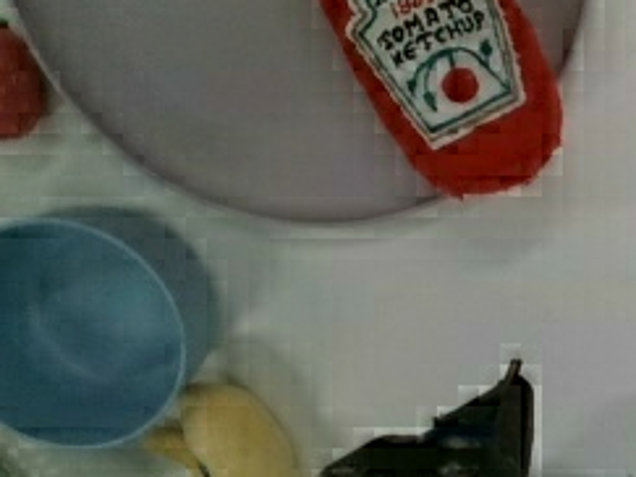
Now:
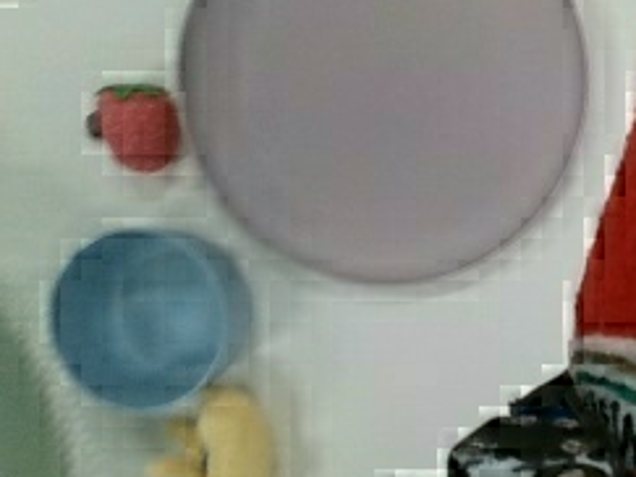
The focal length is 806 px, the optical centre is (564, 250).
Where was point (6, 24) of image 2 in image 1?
out of view
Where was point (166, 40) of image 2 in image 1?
out of view
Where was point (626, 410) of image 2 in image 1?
moved
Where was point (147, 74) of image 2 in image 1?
out of view
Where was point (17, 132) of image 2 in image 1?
out of view
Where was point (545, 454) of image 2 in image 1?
on the gripper
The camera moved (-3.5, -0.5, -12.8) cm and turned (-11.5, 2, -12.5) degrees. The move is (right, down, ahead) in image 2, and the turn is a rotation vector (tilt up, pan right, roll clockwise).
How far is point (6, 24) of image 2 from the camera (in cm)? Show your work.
Match in image 1: out of view, so can't triangulate
Depth ≈ 48.8 cm
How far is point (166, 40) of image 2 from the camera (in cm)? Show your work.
Match in image 1: out of view, so can't triangulate
Depth ≈ 49.1 cm
